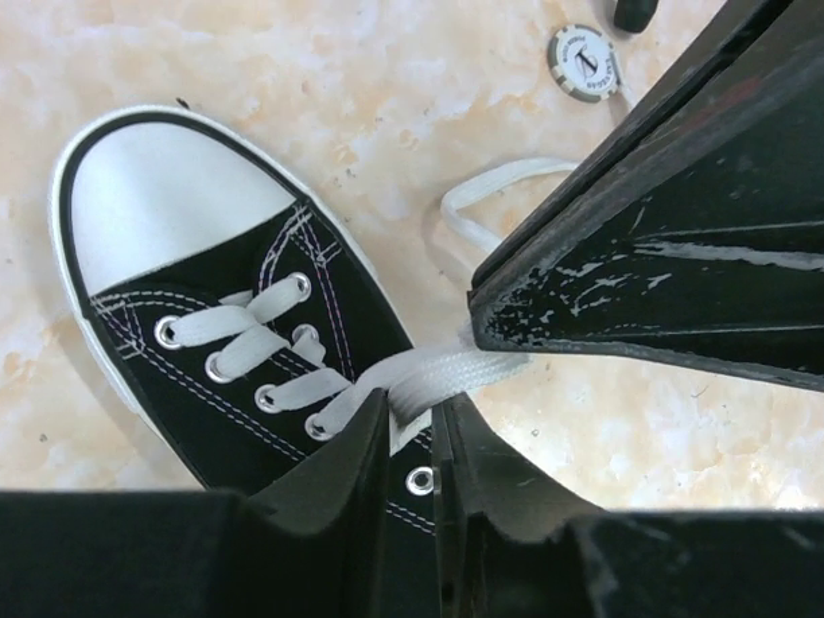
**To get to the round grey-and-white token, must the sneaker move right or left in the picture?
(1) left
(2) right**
2

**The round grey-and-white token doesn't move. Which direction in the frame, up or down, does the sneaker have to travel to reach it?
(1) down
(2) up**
2

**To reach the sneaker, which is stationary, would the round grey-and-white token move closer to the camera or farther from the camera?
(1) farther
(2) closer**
2

